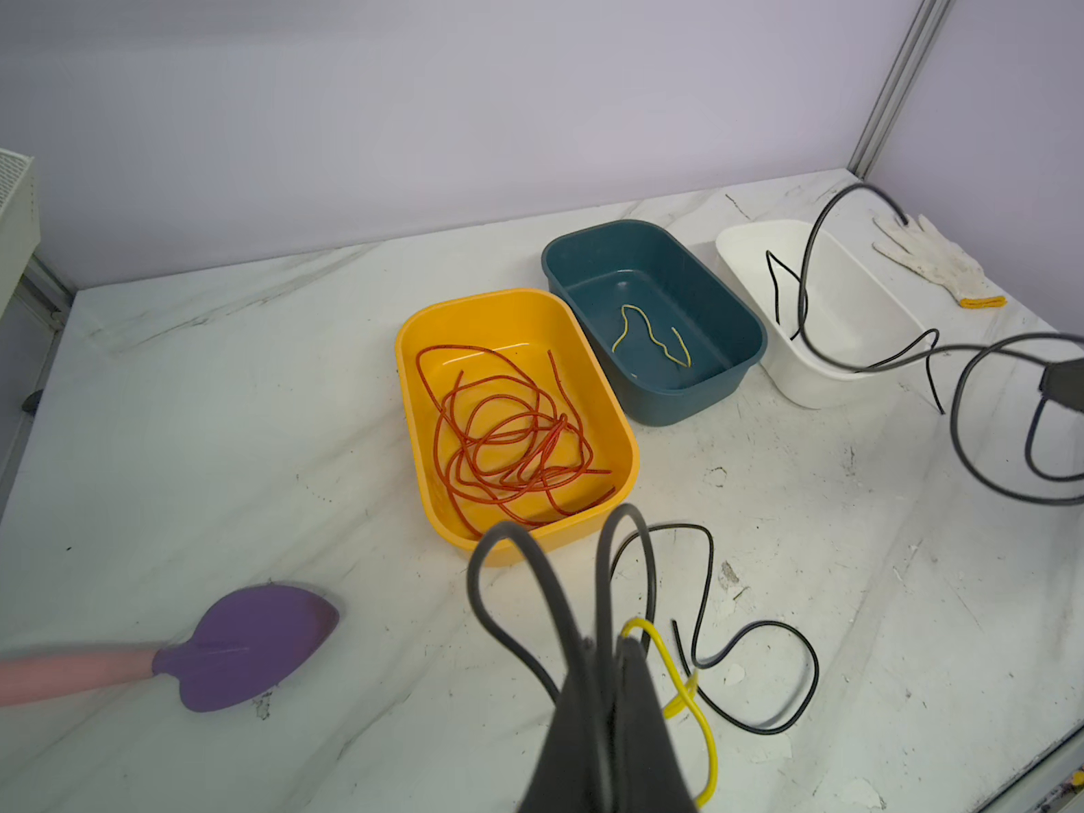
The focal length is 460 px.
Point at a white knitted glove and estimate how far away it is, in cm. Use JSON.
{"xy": [917, 249], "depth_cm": 69.7}
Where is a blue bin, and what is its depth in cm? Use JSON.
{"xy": [615, 264], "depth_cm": 58.0}
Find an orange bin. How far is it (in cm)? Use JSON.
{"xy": [523, 323], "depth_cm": 48.6}
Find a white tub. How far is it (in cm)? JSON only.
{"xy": [862, 327], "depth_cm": 55.1}
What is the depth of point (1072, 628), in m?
0.377
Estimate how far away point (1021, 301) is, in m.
0.708
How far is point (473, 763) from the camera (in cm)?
29.2
